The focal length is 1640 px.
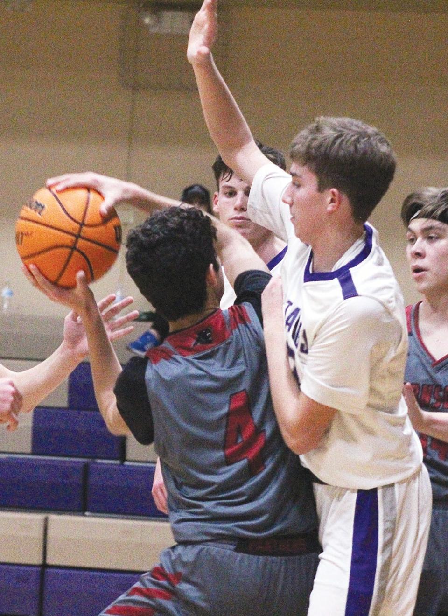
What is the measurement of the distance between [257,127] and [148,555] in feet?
17.2

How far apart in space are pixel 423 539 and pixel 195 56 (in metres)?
1.50

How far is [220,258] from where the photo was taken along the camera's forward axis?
4.67 m

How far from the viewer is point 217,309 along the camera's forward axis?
4.22 meters

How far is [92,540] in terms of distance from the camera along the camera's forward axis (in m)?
10.5

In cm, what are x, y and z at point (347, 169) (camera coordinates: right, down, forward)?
(30, -33, 396)

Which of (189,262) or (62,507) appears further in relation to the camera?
(62,507)

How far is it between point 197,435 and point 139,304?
10.2 meters

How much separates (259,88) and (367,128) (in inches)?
411

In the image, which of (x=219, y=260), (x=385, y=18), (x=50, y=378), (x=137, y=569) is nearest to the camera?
(x=219, y=260)

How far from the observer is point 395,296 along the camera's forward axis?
390cm

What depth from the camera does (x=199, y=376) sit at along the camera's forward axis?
396 centimetres

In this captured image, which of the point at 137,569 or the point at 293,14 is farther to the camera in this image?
the point at 293,14

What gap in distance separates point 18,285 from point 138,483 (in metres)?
4.14

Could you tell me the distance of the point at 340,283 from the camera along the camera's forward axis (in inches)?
152

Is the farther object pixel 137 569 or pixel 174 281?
pixel 137 569

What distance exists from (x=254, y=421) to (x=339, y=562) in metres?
0.40

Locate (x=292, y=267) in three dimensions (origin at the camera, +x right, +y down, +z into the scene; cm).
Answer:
(18, -11, 436)

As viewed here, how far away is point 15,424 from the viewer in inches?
229

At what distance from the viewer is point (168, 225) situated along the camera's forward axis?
400 cm

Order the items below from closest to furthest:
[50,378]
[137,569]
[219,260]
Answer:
[219,260] → [50,378] → [137,569]

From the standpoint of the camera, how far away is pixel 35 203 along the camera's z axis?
4543 mm

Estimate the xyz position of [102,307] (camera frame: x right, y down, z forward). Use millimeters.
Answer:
(-396, -2, 5344)
